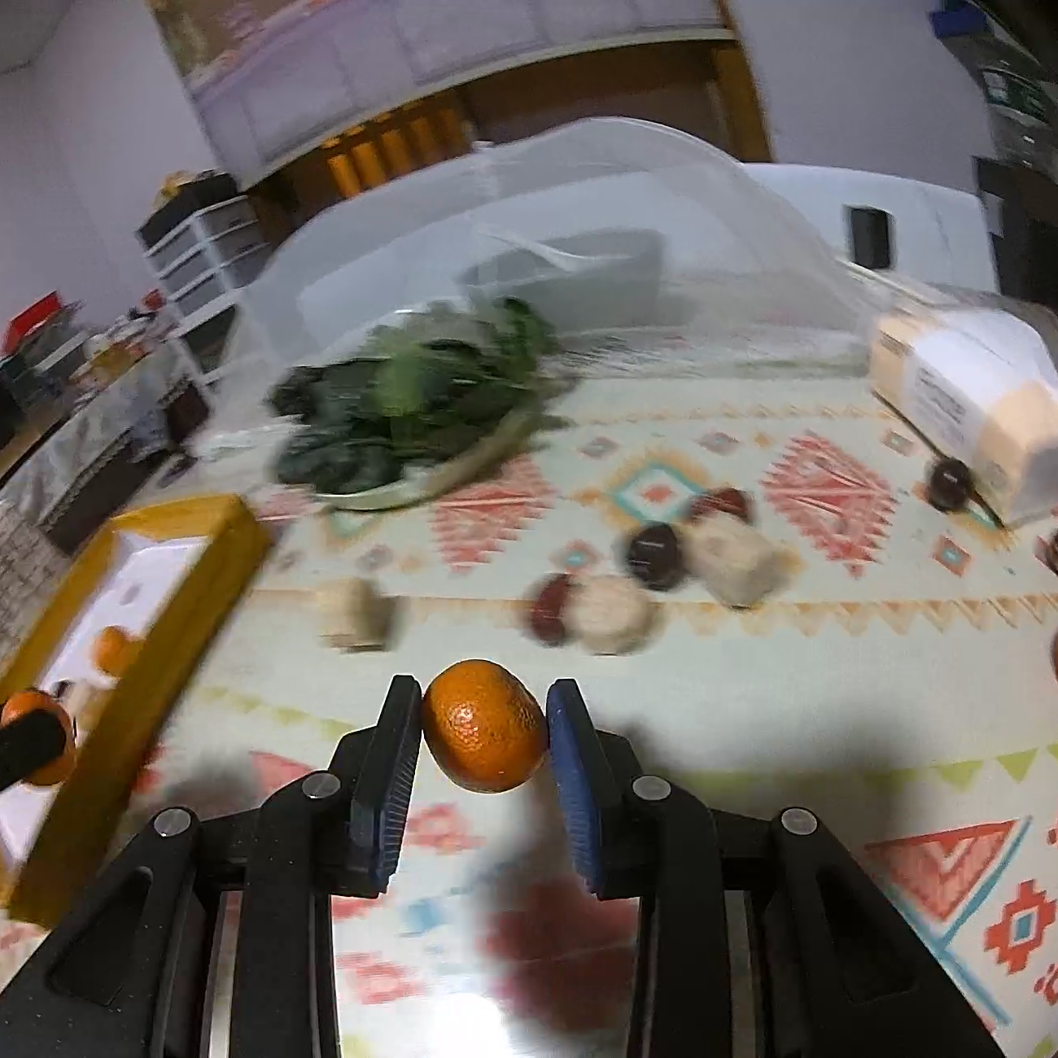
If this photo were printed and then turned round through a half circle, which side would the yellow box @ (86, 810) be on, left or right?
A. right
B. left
A
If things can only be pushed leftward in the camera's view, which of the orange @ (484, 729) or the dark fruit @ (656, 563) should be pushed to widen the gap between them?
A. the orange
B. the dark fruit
A
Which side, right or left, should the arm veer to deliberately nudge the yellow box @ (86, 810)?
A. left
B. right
A
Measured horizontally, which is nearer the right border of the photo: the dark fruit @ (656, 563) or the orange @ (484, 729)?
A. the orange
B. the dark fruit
B
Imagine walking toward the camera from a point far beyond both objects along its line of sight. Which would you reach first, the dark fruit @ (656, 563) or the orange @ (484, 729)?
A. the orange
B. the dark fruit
B
